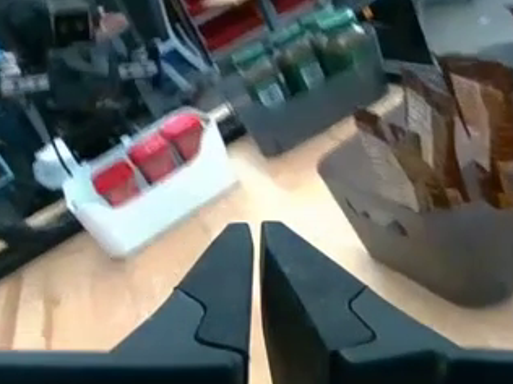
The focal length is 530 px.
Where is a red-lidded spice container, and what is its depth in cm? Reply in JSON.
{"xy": [155, 157], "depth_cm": 60.8}
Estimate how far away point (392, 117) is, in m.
0.405
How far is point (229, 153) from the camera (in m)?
0.730
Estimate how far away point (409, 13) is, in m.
2.579
